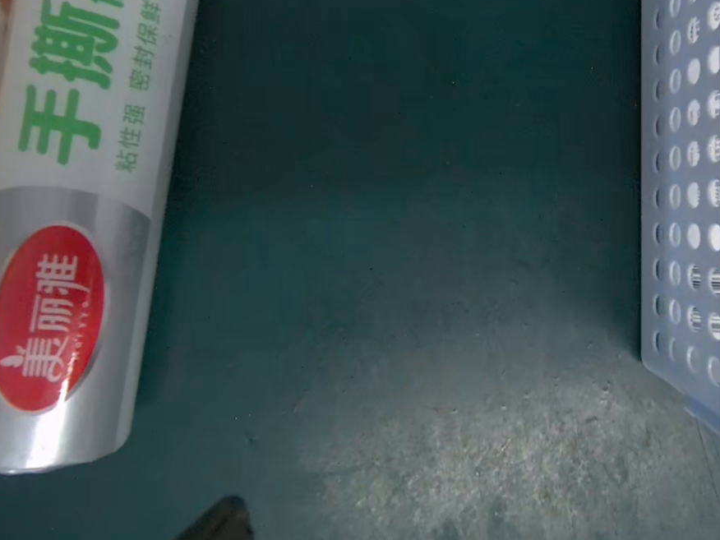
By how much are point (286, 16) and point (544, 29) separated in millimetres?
109

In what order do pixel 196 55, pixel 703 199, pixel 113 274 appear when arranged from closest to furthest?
pixel 703 199 < pixel 113 274 < pixel 196 55

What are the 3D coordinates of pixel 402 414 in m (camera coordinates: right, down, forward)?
(0.020, 0.057, 0.246)

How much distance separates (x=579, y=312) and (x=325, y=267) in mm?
113

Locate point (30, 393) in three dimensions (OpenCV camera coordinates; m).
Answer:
(-0.090, 0.032, 0.199)

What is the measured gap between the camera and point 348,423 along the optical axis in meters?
0.247

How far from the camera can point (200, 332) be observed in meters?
0.245

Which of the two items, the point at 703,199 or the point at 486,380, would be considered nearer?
the point at 703,199

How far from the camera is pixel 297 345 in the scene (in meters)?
0.245

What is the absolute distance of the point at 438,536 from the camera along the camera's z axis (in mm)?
249

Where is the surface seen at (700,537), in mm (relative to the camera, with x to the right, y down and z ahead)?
(164, 124, 245)

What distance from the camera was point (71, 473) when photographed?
0.252m

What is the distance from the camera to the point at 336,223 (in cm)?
24.1

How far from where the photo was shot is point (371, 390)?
0.805 ft

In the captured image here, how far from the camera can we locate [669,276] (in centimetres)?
20.5

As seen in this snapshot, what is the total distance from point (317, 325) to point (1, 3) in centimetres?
14.0

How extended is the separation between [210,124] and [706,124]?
18.9 cm

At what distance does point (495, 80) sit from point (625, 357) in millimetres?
134

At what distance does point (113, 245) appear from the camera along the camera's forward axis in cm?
20.1

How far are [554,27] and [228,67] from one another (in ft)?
0.449

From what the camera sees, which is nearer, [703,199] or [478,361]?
[703,199]

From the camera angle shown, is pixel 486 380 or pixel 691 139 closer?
pixel 691 139

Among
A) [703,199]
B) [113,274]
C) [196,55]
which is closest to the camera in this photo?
[703,199]
